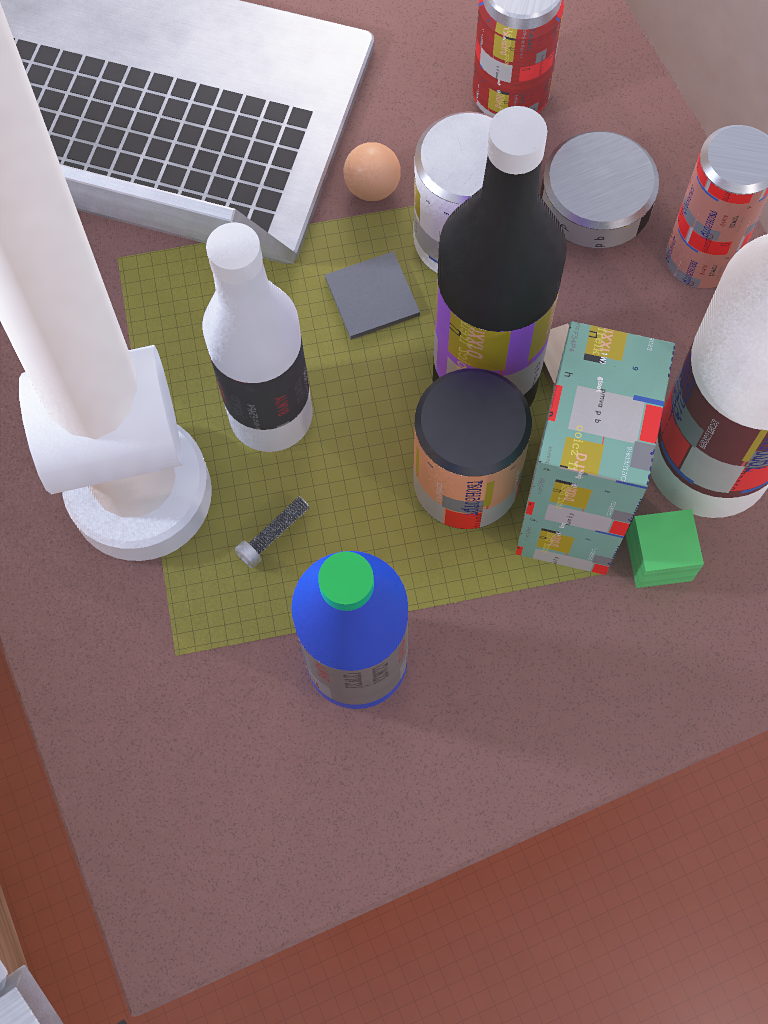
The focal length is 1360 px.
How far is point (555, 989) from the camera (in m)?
1.44
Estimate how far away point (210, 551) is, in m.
0.94
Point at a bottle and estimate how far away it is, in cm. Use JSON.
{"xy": [255, 345], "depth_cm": 82.6}
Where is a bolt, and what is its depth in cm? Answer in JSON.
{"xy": [270, 533], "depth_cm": 93.4}
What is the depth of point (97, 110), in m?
1.05
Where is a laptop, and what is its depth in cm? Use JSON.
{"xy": [192, 109], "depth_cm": 105.2}
